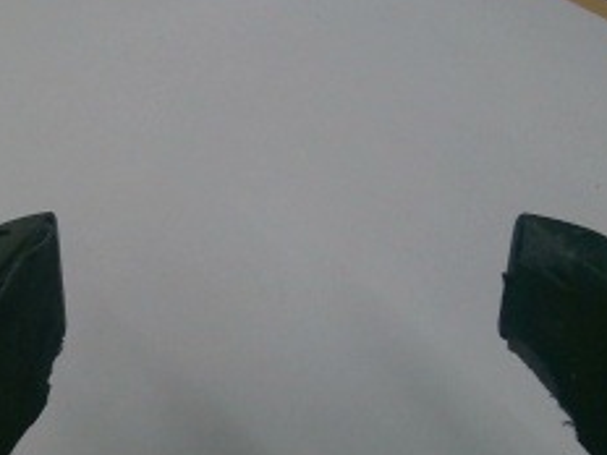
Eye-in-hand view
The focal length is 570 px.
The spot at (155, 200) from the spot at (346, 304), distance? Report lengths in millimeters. 69 mm
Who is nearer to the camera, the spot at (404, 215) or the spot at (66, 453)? The spot at (66, 453)
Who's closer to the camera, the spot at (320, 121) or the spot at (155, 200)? The spot at (155, 200)
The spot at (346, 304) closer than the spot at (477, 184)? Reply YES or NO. YES
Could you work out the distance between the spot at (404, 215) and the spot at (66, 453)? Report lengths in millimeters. 131 mm
